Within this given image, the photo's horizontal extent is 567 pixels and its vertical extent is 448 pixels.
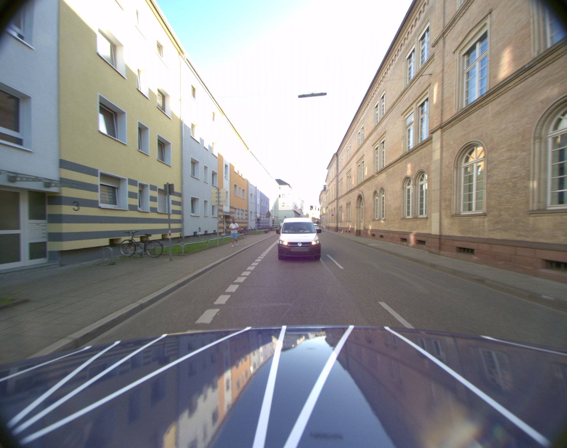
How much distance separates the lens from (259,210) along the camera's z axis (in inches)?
1409

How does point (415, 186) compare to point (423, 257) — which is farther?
point (415, 186)

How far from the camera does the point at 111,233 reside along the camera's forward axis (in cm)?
776

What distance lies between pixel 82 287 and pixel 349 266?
26.1 feet

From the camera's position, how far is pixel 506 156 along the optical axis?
6274 mm

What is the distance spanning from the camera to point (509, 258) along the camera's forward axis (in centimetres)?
609

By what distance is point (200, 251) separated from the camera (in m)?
10.5

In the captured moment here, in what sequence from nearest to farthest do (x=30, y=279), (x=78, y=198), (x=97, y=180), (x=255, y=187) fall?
(x=30, y=279) < (x=78, y=198) < (x=97, y=180) < (x=255, y=187)

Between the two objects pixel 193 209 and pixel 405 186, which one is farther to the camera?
pixel 193 209

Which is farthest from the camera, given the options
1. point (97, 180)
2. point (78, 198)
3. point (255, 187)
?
point (255, 187)

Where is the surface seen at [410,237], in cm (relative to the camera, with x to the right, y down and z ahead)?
(767, 70, 1217)

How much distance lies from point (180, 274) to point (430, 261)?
984cm

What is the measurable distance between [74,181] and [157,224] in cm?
428

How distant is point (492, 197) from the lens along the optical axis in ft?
22.1

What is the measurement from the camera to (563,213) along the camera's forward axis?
505cm

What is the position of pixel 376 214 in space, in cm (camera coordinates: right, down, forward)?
(847, -105, 1842)

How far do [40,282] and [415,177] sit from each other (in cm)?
1613

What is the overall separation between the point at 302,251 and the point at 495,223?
646 cm

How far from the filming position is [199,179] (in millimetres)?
15086

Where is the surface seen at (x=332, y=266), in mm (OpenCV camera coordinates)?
(1849, 1529, 7641)

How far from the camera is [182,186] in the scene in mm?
12672

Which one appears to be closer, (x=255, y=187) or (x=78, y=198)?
(x=78, y=198)

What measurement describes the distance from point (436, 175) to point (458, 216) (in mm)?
2260
